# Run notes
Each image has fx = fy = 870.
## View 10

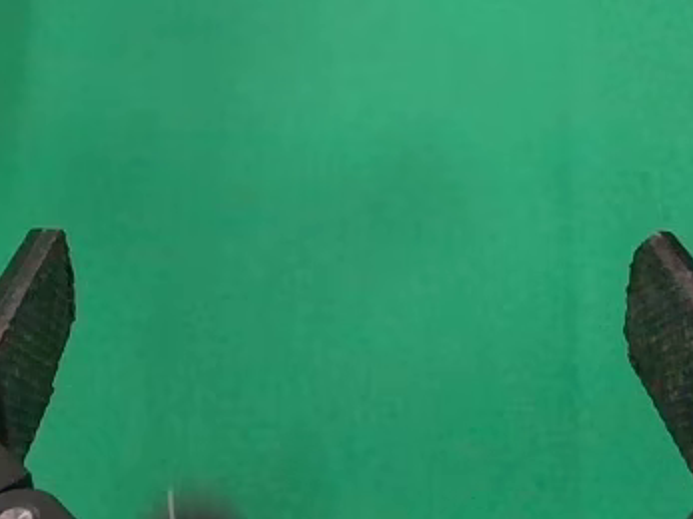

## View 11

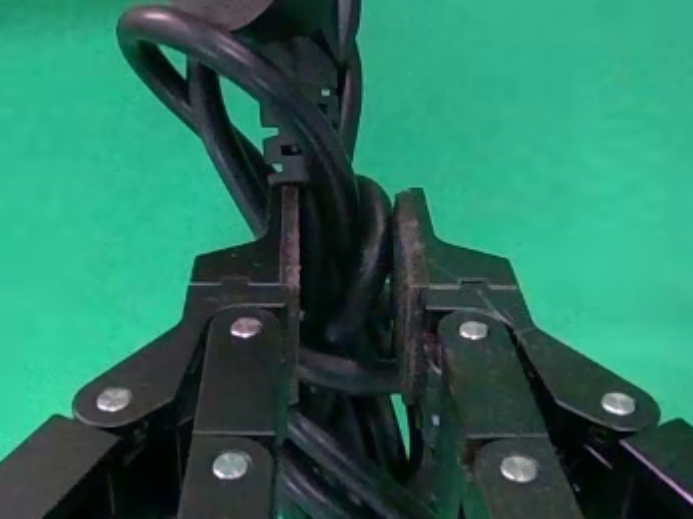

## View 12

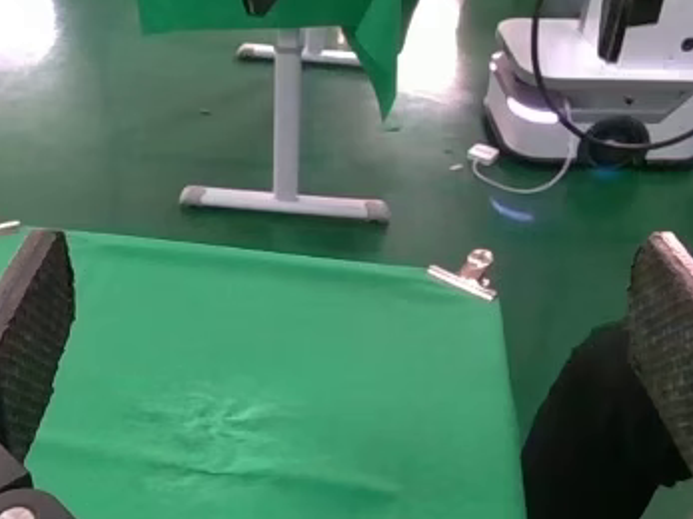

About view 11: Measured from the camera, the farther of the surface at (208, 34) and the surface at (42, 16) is the surface at (42, 16).
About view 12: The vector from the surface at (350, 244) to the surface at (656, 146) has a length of 84.4 cm.
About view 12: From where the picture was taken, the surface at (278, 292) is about 86.4 cm away.
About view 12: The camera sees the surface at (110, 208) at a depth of 220.9 cm.
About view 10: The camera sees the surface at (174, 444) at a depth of 31.0 cm.
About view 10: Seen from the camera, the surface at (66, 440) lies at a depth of 30.7 cm.
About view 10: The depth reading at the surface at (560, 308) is 33.0 cm.
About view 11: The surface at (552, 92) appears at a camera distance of 29.0 cm.
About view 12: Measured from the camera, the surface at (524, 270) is 210.8 cm away.
